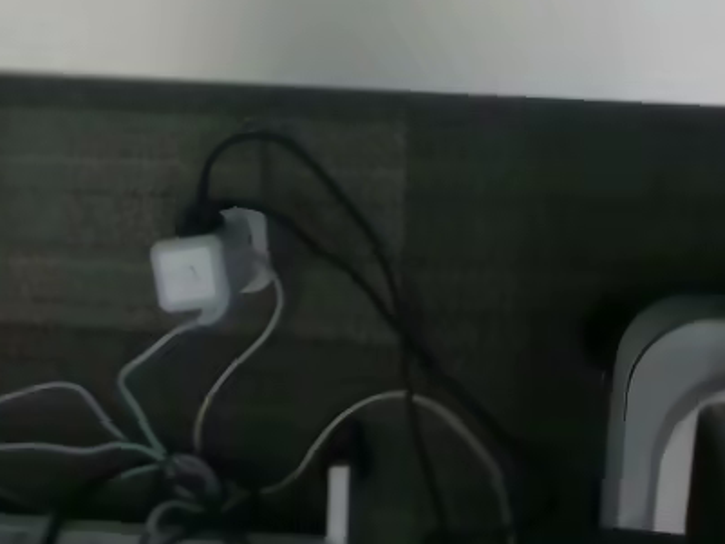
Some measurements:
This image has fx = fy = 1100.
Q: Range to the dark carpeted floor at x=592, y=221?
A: The dark carpeted floor at x=592, y=221 has a depth from the camera of 77.8 centimeters.
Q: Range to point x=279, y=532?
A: Point x=279, y=532 has a depth from the camera of 83.0 centimeters.
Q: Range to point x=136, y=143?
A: Point x=136, y=143 has a depth from the camera of 93.1 centimeters.
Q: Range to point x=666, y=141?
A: Point x=666, y=141 has a depth from the camera of 77.7 centimeters.
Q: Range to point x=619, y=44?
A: Point x=619, y=44 has a depth from the camera of 42.5 centimeters.
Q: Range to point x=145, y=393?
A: Point x=145, y=393 has a depth from the camera of 82.9 centimeters.
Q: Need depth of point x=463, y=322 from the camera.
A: The camera sees point x=463, y=322 at a depth of 76.0 centimeters.
